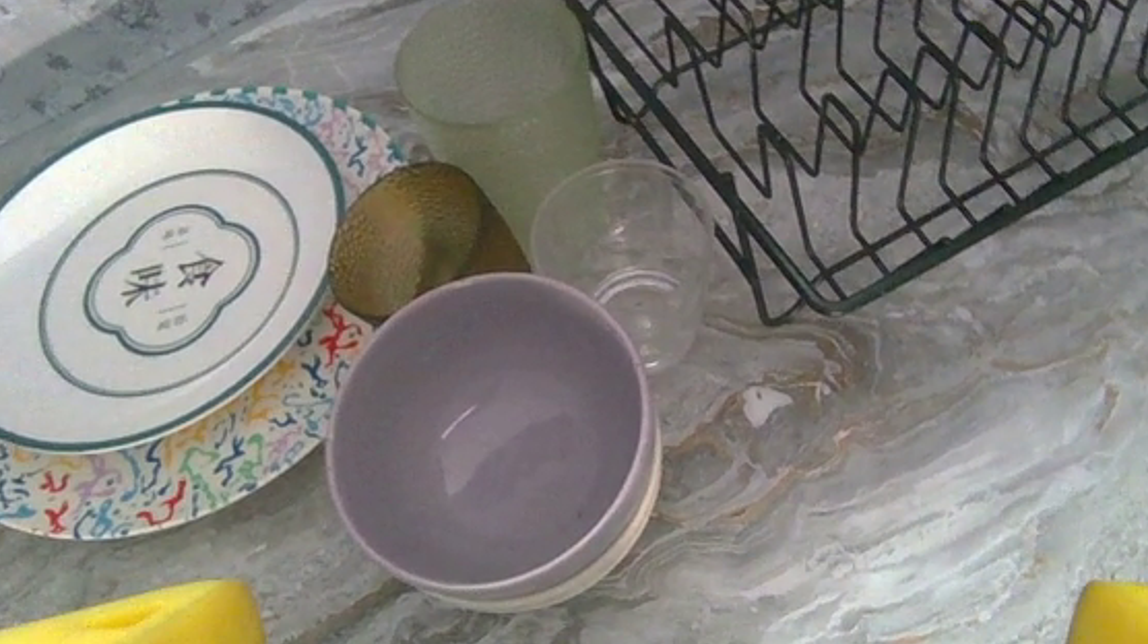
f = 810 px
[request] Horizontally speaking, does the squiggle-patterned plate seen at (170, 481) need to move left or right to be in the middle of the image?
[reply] right
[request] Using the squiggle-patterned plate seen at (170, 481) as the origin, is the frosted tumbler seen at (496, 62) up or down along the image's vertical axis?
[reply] up
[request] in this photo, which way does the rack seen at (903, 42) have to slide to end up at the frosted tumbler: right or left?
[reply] left
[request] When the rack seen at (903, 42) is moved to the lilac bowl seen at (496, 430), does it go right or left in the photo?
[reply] left
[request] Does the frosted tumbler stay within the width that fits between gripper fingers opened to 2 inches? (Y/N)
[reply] N
